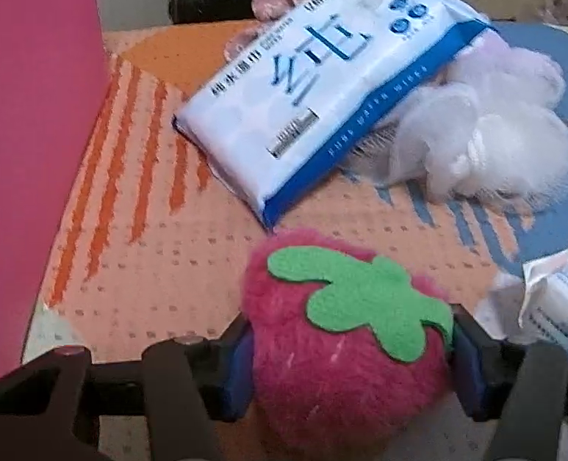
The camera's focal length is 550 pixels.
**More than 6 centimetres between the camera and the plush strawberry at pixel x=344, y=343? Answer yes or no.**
Yes.

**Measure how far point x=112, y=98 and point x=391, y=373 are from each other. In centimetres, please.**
21.1 centimetres.

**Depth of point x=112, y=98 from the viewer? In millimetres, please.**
270 millimetres.

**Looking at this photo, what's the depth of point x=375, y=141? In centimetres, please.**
20.7 centimetres.

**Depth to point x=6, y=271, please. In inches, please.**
6.3 inches.

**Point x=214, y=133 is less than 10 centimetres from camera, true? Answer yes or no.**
No.

